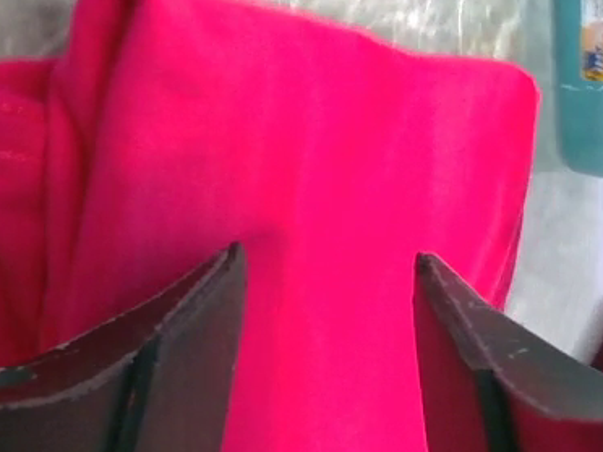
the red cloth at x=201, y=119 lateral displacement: left 3cm
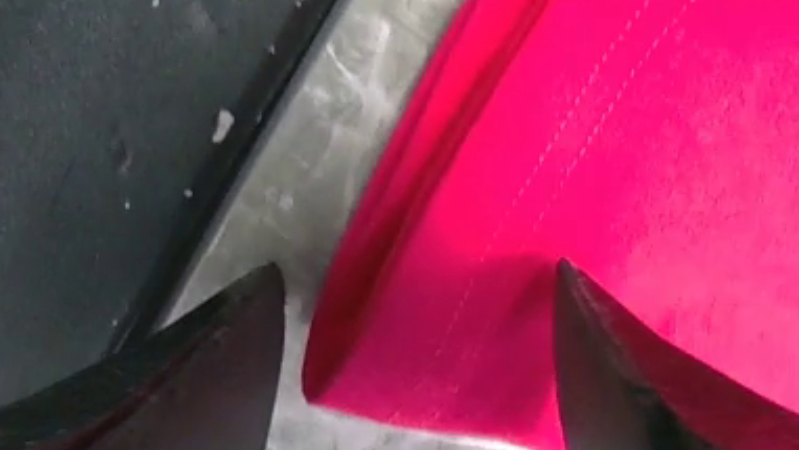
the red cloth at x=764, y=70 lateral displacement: right 6cm
